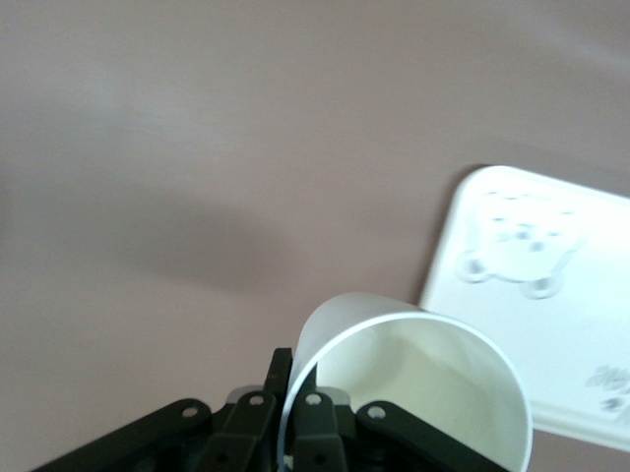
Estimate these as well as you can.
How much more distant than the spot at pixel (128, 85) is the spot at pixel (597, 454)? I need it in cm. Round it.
Approx. 5 cm.
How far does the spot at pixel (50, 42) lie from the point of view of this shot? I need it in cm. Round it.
Approx. 31 cm.
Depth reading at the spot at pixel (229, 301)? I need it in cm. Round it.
Approx. 35 cm.
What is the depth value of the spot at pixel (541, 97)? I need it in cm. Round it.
Approx. 31 cm.
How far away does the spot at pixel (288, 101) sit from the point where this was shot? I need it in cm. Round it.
Approx. 32 cm.
